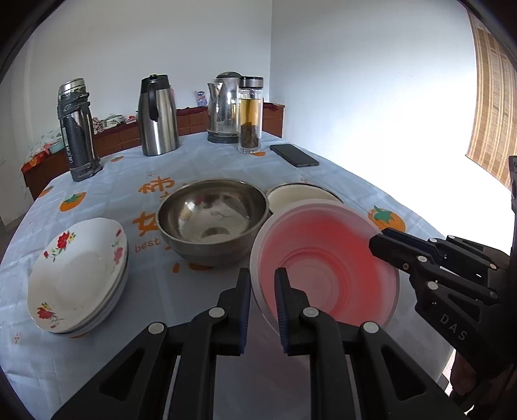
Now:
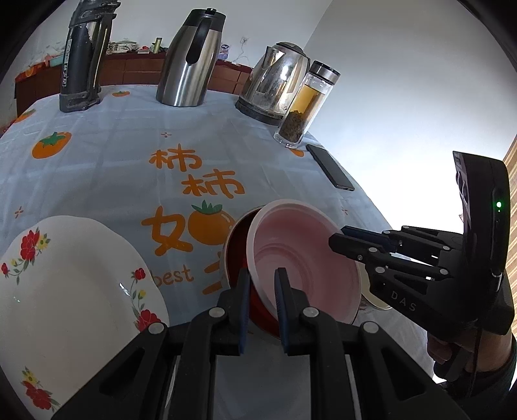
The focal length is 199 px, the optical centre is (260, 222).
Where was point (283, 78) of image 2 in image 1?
[231, 102]
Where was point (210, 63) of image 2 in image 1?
[171, 114]
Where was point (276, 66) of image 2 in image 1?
[222, 95]
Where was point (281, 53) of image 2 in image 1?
[221, 84]
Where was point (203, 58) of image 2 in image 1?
[165, 112]
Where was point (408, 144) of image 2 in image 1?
[391, 112]
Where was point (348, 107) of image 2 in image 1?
[327, 104]
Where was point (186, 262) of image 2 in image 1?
[156, 235]
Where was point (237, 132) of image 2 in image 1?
[205, 156]
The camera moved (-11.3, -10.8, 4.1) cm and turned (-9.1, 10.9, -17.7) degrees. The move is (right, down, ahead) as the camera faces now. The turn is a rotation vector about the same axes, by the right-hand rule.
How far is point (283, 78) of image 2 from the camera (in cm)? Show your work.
In image 1: (231, 102)
Lens distortion: too large to triangulate
Depth ≈ 42.5 cm
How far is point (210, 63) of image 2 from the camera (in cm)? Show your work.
In image 1: (171, 114)
Lens distortion: too large to triangulate
Depth ≈ 34.3 cm
